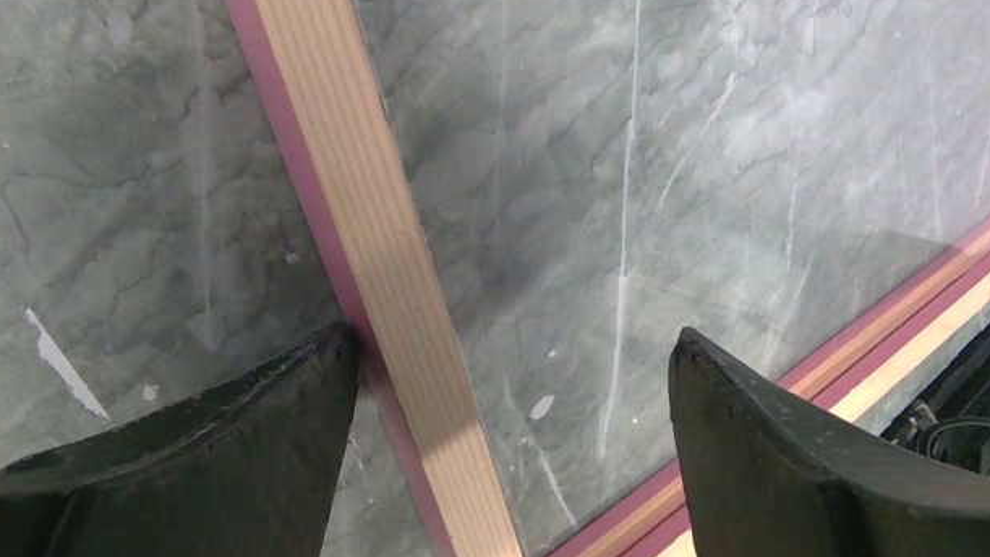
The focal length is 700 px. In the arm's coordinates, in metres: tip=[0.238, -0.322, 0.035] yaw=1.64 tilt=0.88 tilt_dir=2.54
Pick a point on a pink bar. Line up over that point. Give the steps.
Pink bar: pixel (315, 201)
Going straight down, the gripper lands at: (456, 310)
Offset right in the image ≈ -0.036 m
Offset up in the image ≈ 0.032 m
Image right, in the arm's axes = (cos(yaw), sin(yaw)) = (cos(1.64), sin(1.64)) = (-0.069, 0.998)
Image up, in the arm's axes = (-sin(yaw), cos(yaw)) = (-0.998, -0.069)
Move = offset right · image right + offset up · image up = -0.036 · (-0.069, 0.998) + 0.032 · (-0.998, -0.069) = (-0.029, -0.038) m
Goal = tip + move = (0.238, -0.322) + (-0.029, -0.038) = (0.209, -0.360) m
Distance to move = √((-0.029)² + (-0.038)²) = 0.048 m
Lined up before moving (within 0.02 m)? 0.048 ≥ 0.02, so no
